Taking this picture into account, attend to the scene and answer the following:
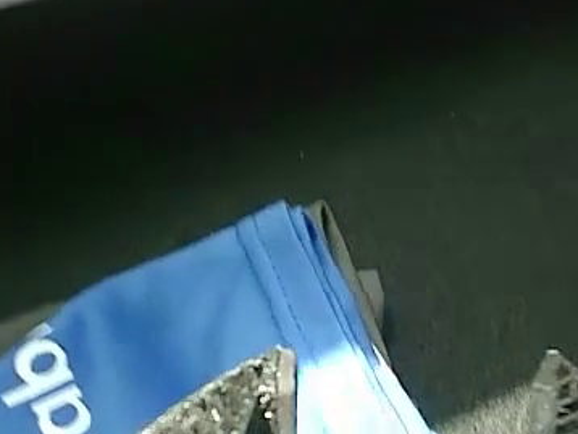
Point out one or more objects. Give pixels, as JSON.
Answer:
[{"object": "folded blue shirt", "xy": [170, 339]}]

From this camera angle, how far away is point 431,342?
0.260 m

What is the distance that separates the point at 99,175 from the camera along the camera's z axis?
0.934ft

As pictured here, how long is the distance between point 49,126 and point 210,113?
0.205 feet

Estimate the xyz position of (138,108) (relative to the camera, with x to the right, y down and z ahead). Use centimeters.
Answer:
(-6.0, -4.3, 29.7)

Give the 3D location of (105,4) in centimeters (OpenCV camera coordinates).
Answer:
(-7.7, -8.9, 31.7)

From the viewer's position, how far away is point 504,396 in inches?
9.94

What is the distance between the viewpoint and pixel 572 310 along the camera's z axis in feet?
0.871

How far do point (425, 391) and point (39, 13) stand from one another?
21.8 cm

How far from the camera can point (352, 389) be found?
20.6 centimetres

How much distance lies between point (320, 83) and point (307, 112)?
1.5 cm

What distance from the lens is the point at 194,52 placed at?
1.011 feet

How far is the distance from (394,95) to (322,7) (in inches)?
2.06

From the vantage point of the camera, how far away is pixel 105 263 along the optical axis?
269 millimetres

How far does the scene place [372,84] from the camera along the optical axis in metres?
0.304
